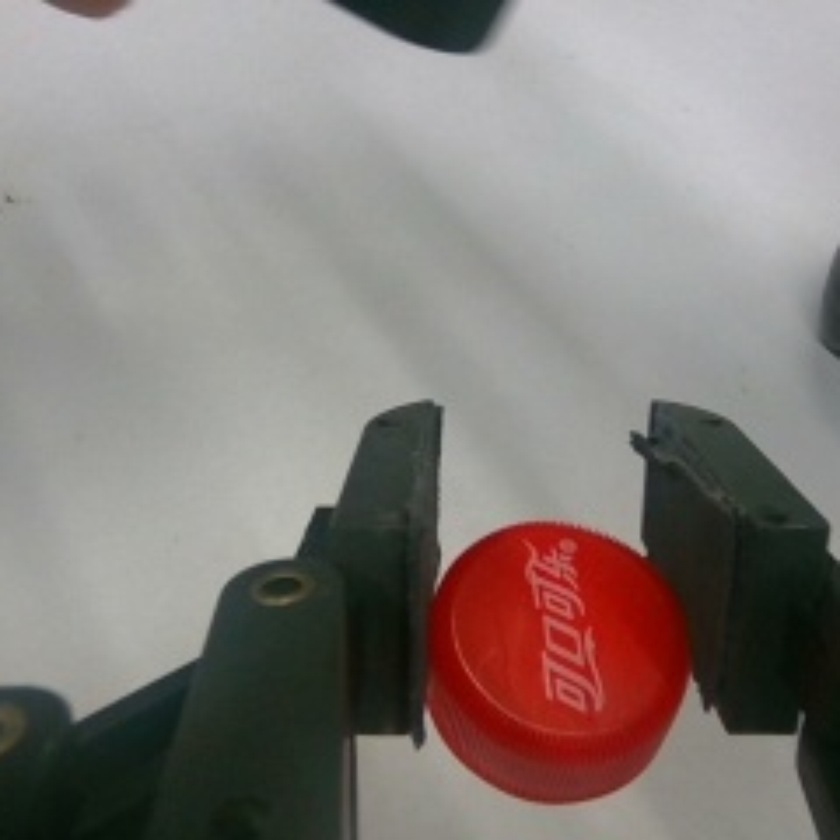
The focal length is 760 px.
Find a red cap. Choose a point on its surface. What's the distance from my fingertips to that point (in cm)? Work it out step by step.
Where the fingertips would meet: at (534, 463), depth ~ 11.2 cm
Red cap: at (558, 659), depth ~ 7.8 cm
Forward = object depth - fingertip depth = 7.8 - 11.2 = -3.4 cm
Right of the fingertips ~ 0.0 cm
Down from the fingertips ~ 1.8 cm
Straight-line distance = sqrt(forward**2 + right**2 + down**2) = sqrt((-3.4)**2 + 0.0**2 + 1.8**2) = 3.8 cm
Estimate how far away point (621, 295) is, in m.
0.207
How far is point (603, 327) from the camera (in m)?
0.202
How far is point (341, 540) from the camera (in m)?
0.074
